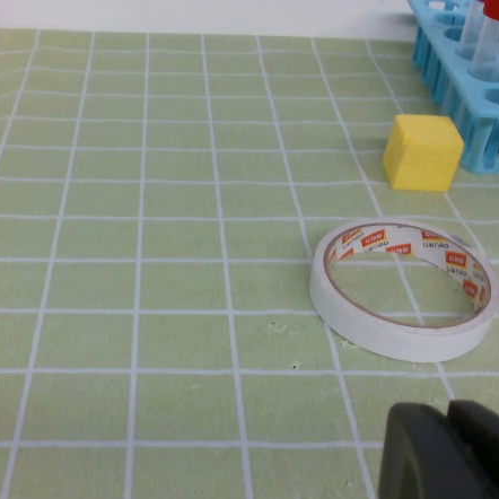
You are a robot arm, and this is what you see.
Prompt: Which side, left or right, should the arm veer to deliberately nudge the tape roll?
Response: right

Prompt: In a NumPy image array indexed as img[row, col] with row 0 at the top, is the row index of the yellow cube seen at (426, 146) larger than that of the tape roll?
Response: no

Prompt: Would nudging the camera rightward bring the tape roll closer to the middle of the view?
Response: yes

